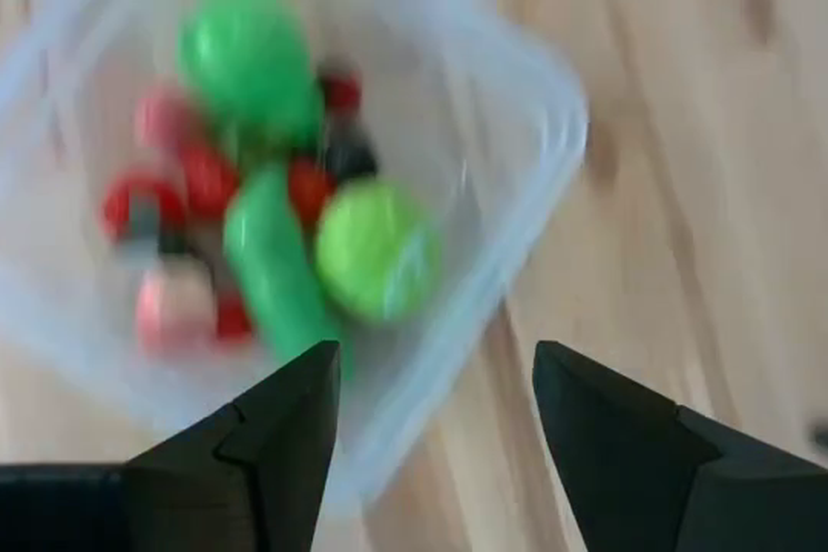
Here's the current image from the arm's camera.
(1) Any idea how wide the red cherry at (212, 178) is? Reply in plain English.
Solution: The true width of the red cherry at (212, 178) is 0.023 m.
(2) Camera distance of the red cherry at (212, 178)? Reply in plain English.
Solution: The camera's distance to the red cherry at (212, 178) comes out to 0.199 m.
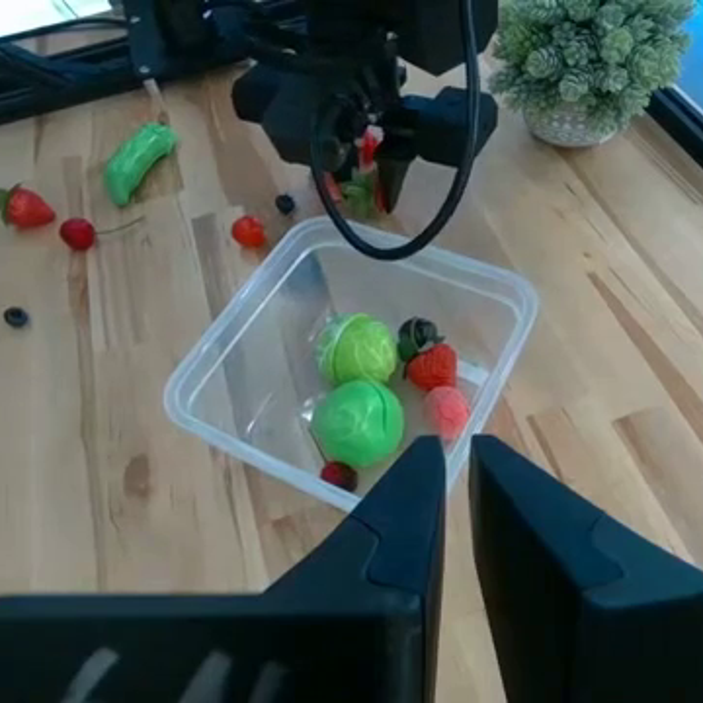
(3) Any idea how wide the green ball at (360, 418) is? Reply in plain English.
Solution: The true width of the green ball at (360, 418) is 0.052 m.
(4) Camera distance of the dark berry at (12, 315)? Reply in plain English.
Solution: The camera's distance to the dark berry at (12, 315) comes out to 0.479 m.
